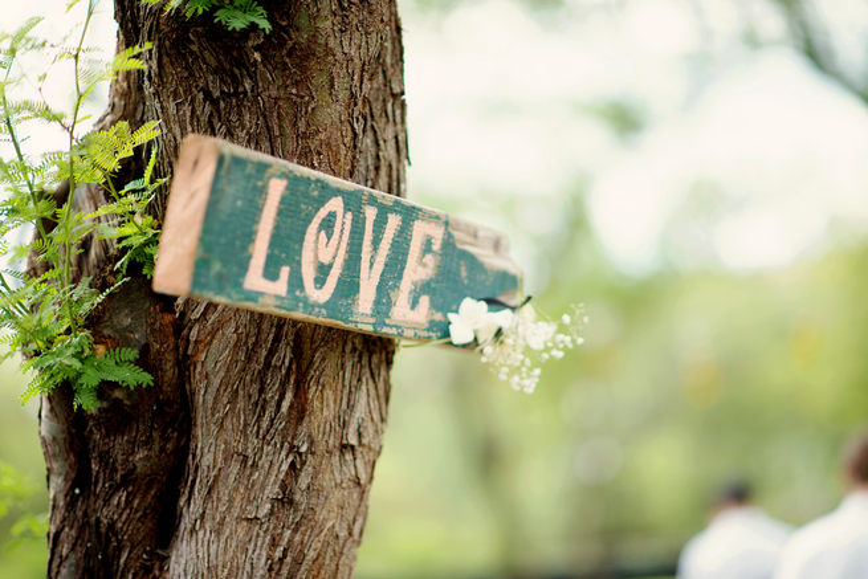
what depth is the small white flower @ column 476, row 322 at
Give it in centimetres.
Around 76.5 centimeters.
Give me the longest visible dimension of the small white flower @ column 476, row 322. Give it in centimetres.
Around 4.9 centimeters.
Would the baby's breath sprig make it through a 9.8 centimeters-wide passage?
Yes.
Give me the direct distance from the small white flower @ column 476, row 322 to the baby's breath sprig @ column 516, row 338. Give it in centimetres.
Around 6.1 centimeters.
